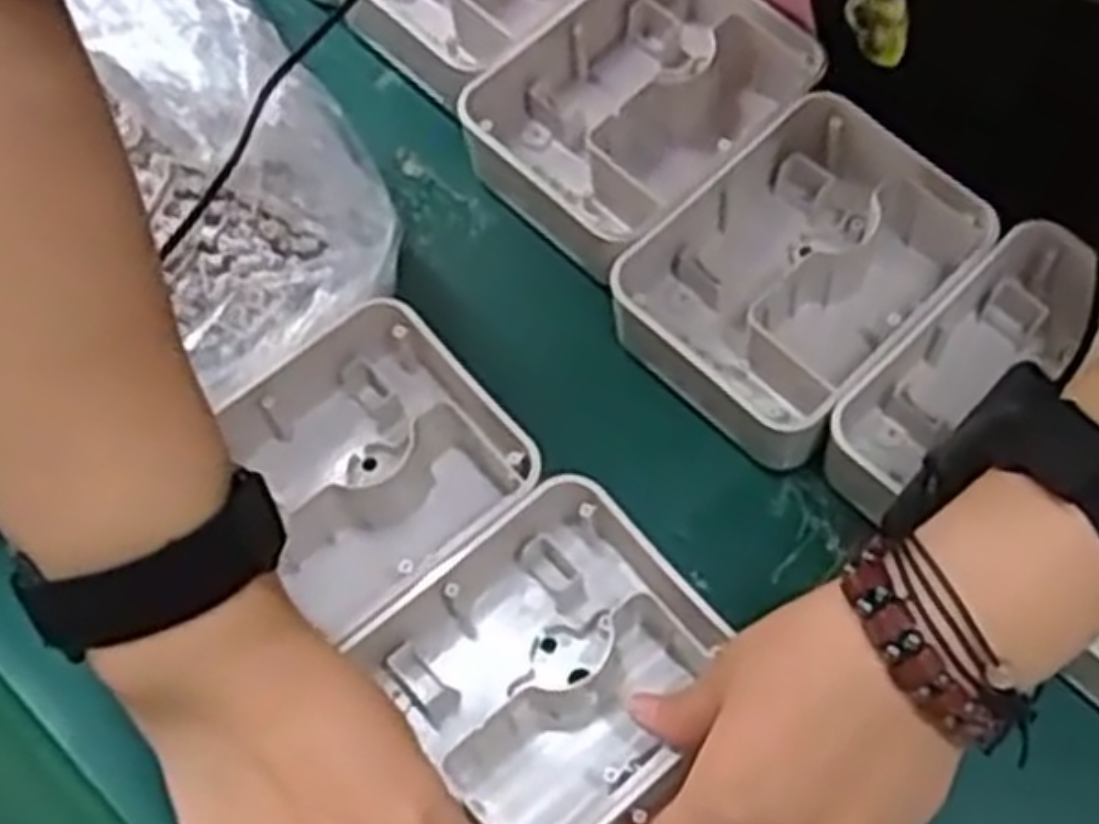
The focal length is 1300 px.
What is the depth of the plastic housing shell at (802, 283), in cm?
51.1
